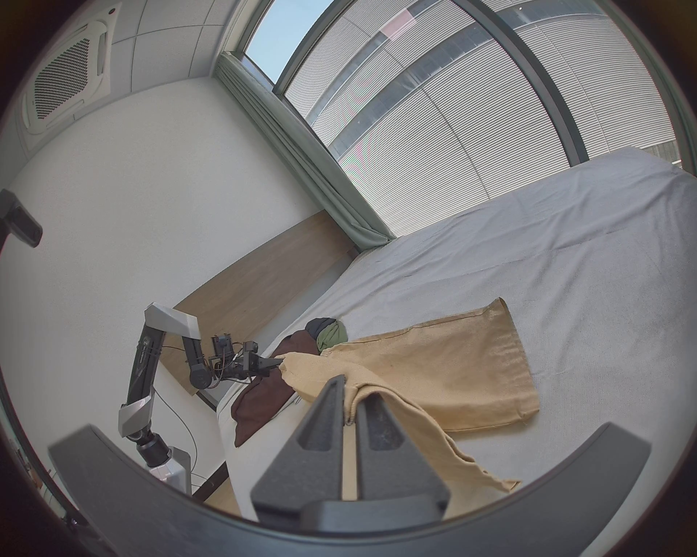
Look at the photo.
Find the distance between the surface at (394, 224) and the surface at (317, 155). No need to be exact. It's about 0.75 m.
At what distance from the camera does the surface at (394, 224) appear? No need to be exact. It's roughly 1.34 m from the lens.
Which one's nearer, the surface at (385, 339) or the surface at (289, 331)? Looks like the surface at (385, 339).
